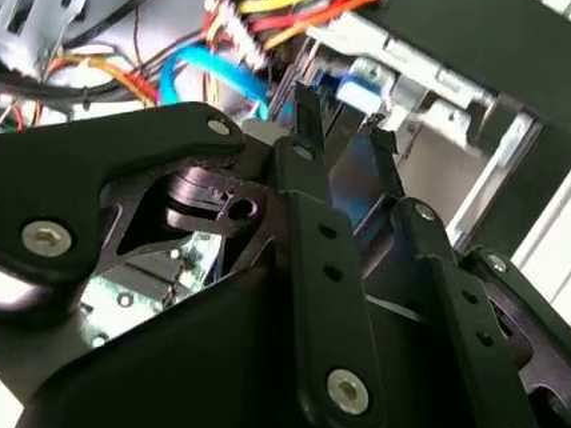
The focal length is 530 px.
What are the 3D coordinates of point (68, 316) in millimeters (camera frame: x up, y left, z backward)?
(-14, 29, -73)

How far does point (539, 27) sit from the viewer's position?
17.7 centimetres

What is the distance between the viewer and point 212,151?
106 millimetres

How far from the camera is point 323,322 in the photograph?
0.073m

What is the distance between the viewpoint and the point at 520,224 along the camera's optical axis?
0.201 metres

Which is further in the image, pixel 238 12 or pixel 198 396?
pixel 238 12

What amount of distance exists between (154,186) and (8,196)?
35mm

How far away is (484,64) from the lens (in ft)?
0.593

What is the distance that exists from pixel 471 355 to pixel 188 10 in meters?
0.302

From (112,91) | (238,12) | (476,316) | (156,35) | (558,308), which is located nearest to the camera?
(476,316)

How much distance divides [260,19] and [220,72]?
0.075 metres

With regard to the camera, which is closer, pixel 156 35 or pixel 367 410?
pixel 367 410

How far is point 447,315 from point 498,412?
19mm

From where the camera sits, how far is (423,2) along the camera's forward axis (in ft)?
0.567

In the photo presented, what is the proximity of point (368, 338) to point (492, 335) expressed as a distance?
0.085ft

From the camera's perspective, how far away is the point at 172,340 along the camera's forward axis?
0.231 ft

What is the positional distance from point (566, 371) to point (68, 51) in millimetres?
324

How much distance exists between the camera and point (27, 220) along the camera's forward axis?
0.229ft

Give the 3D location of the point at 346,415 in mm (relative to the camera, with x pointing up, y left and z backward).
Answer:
(-23, -7, -62)

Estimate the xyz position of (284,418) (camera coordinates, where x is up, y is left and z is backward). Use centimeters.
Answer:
(-2.4, 0.0, -6.5)

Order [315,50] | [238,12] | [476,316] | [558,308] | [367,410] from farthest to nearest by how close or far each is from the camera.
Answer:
[558,308] → [315,50] → [238,12] → [476,316] → [367,410]

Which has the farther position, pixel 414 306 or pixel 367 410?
pixel 414 306

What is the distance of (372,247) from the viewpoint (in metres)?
0.129
